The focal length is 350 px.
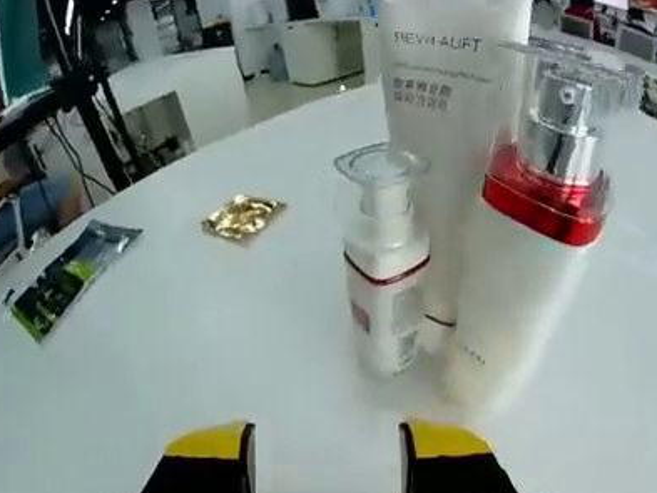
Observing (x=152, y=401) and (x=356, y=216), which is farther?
(x=152, y=401)

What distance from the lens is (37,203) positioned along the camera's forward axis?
44.03 inches

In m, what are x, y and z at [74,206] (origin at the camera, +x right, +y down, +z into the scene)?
(-1.142, -0.202, 1.293)

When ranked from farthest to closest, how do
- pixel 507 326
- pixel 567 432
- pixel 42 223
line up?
pixel 42 223, pixel 567 432, pixel 507 326

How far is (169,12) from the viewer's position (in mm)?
3936

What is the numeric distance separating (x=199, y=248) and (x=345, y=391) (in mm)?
186

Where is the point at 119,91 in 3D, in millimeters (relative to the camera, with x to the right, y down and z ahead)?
(-1188, -915, 1635)

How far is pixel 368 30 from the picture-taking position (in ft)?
8.06

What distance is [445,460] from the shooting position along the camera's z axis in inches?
2.96

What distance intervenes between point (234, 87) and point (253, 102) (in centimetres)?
154.9

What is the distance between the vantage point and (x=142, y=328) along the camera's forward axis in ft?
0.76

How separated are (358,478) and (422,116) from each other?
6.21 inches

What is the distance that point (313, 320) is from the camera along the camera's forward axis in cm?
22.1

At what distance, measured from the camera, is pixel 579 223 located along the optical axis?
2.88 inches

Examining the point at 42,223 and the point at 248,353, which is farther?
the point at 42,223

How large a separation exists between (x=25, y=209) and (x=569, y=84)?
167.0 cm

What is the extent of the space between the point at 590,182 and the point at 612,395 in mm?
154

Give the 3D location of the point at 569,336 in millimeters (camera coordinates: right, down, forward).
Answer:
(151, 54, 179)

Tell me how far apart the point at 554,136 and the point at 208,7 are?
4955 millimetres

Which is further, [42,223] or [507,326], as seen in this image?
[42,223]

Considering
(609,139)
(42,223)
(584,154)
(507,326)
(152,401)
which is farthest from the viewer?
(42,223)

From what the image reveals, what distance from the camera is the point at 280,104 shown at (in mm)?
3051

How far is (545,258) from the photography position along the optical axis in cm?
8.5
